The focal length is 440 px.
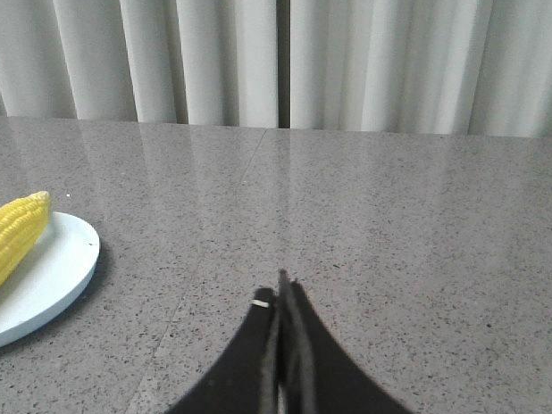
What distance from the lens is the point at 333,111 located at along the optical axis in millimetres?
725

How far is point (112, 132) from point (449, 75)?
531 mm

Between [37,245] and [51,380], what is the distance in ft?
0.562

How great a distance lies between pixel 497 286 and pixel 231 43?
1.743ft

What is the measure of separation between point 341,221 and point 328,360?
1.286 feet

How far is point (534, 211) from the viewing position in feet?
1.578

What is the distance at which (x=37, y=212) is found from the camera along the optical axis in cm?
40.3

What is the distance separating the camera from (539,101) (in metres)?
0.651

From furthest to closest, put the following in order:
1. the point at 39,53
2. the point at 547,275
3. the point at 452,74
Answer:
1. the point at 39,53
2. the point at 452,74
3. the point at 547,275

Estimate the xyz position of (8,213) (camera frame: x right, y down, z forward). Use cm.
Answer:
(-23.7, 0.6, 39.1)

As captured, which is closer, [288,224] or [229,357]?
[229,357]

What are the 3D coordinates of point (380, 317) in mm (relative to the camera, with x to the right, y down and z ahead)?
(81, 85, 341)

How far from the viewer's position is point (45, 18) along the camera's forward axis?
2.359 ft

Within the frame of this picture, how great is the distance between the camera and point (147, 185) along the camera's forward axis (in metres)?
0.543

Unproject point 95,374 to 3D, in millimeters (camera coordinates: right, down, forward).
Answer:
(-121, 112, 297)

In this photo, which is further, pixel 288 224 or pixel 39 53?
pixel 39 53

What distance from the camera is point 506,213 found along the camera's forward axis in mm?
477

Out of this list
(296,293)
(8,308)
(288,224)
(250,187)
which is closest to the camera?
(296,293)

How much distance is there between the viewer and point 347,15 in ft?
2.132

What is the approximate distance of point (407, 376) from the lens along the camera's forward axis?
0.965ft

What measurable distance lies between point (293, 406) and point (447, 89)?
0.676 metres

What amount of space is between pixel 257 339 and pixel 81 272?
337 millimetres

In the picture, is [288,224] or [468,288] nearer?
[468,288]
